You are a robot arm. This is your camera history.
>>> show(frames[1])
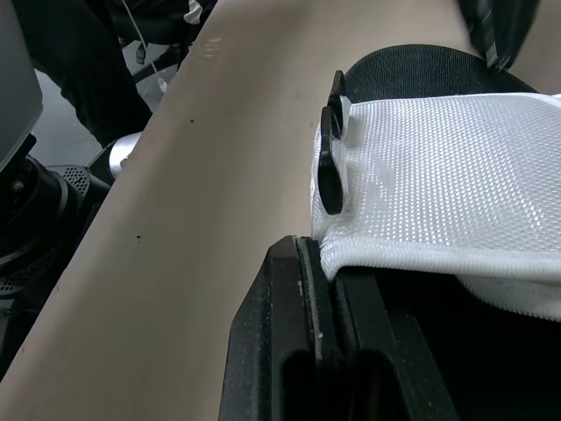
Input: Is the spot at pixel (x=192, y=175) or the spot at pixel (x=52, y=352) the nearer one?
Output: the spot at pixel (x=52, y=352)
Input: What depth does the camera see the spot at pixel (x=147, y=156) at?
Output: 195 mm
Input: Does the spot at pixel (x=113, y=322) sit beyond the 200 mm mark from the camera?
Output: no
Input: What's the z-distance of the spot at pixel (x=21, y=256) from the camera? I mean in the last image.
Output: 267 mm
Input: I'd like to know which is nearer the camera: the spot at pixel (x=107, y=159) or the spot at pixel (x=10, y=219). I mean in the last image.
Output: the spot at pixel (x=10, y=219)
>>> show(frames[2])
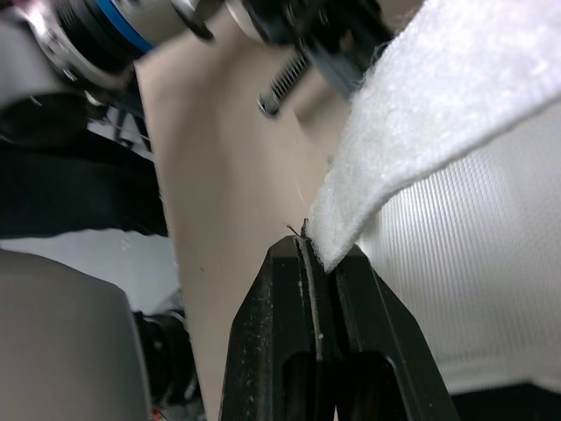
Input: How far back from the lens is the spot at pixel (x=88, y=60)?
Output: 236 mm
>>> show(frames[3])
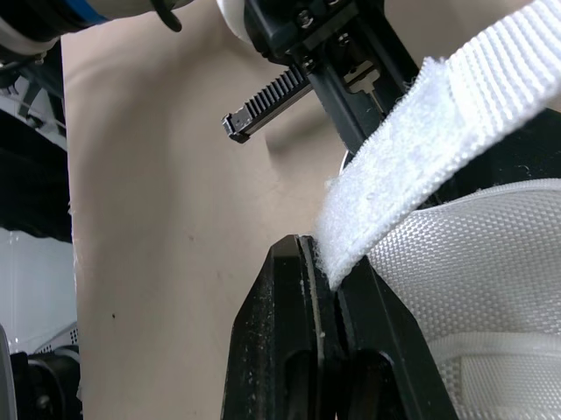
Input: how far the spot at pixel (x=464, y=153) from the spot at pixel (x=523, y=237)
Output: 51 mm
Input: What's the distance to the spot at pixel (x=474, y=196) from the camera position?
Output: 93 mm
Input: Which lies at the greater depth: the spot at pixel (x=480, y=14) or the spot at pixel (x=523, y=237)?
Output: the spot at pixel (x=480, y=14)
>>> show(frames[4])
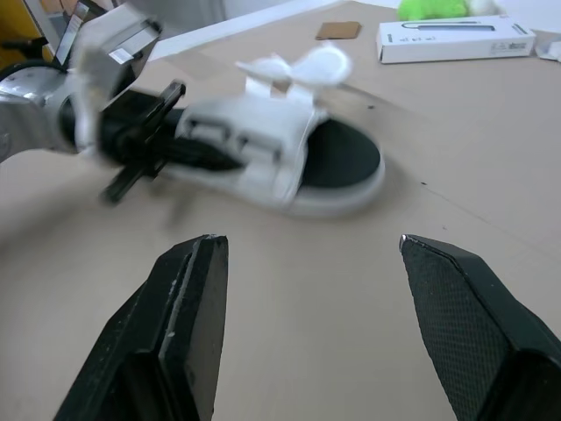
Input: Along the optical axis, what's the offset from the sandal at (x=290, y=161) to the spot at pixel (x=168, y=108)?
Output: 42 mm
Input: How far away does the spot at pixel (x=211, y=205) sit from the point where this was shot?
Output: 285 mm
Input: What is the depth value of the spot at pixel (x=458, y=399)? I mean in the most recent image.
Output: 70 mm
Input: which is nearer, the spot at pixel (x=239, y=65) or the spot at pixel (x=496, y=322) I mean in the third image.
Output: the spot at pixel (x=496, y=322)
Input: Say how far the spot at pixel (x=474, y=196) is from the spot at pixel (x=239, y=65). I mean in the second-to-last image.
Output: 165 mm
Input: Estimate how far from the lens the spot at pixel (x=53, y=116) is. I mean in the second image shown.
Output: 248 mm
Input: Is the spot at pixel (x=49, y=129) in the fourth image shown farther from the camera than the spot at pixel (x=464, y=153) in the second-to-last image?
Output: yes
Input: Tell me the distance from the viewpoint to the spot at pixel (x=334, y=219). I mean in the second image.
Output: 71 mm
